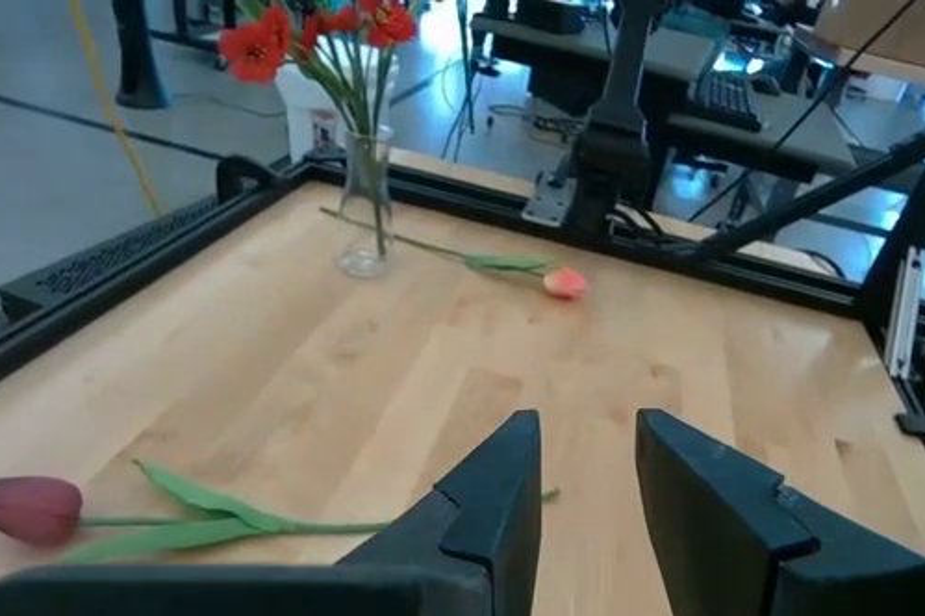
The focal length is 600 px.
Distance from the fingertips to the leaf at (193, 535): 0.329 meters.
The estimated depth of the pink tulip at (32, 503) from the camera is 0.324 meters.
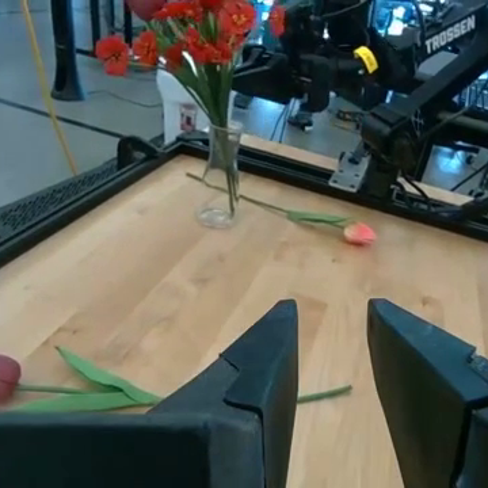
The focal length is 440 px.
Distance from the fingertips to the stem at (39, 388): 0.355 meters.
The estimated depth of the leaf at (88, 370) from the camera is 0.385 meters.
